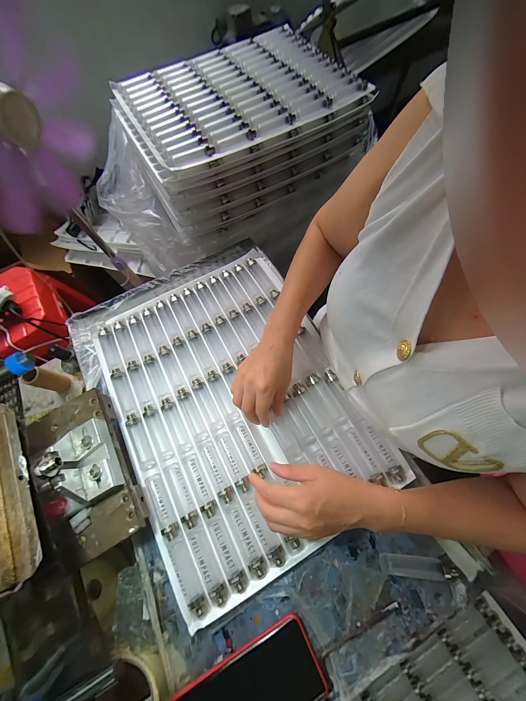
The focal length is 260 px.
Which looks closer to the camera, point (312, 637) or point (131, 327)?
point (312, 637)

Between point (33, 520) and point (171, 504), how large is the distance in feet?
0.490

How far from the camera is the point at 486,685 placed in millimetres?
432

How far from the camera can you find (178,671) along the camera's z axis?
0.295 m

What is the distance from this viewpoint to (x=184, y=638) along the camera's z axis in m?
0.306

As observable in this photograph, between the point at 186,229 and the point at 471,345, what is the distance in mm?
552

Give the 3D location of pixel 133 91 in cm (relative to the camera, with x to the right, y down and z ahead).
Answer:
(-27.4, -54.7, 54.3)

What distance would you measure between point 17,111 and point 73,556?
0.782 m

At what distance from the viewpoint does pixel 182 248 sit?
557 mm

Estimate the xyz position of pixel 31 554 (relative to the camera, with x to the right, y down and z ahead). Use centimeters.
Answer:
(-20.3, 17.9, 22.6)

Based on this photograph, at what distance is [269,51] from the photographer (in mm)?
563

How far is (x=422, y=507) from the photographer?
272 mm

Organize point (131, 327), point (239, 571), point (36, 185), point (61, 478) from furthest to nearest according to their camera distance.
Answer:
point (36, 185) > point (131, 327) > point (239, 571) > point (61, 478)

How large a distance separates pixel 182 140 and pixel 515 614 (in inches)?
42.35

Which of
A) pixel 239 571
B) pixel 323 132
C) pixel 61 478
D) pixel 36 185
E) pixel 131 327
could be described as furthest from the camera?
pixel 36 185

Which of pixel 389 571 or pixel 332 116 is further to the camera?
pixel 332 116

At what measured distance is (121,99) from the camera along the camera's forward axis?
1.796 ft

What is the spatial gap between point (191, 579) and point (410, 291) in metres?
0.408

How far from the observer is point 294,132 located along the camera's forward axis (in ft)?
1.572

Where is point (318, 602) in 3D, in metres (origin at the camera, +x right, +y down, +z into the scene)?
(0.067, 0.306, 0.312)

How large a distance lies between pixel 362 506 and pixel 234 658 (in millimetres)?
229

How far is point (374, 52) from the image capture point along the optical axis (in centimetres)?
83.1
